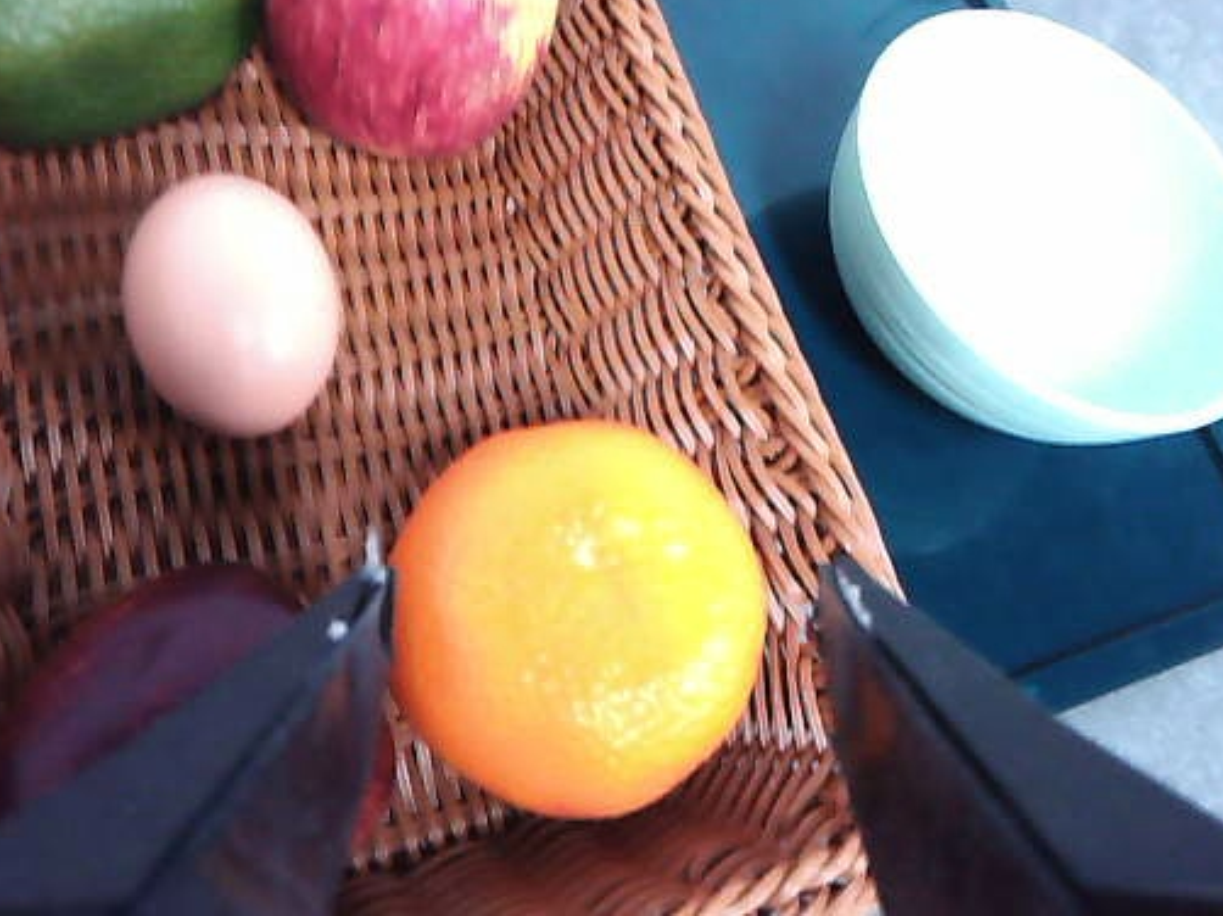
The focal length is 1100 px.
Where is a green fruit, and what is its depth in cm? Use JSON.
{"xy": [66, 13], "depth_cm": 23.5}
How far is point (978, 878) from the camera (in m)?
0.083
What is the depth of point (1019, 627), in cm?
31.7
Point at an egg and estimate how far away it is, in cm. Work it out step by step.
Position in the image: (230, 293)
Edge pixels: (231, 176), (231, 434)
Size in the image = 434 - 176 = 258 px
Real size ≈ 5.7 cm
Distance = focal length · real size / size in the image = 1100 · 5.7 / 258 = 24.3 cm
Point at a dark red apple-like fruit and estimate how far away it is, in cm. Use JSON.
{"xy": [137, 658], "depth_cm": 17.8}
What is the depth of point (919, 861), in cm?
9.5
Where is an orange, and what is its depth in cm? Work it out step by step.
Position in the image: (576, 573)
Edge pixels: (577, 422), (577, 817)
Size in the image = 817 - 422 = 395 px
Real size ≈ 7.5 cm
Distance = focal length · real size / size in the image = 1100 · 7.5 / 395 = 20.9 cm
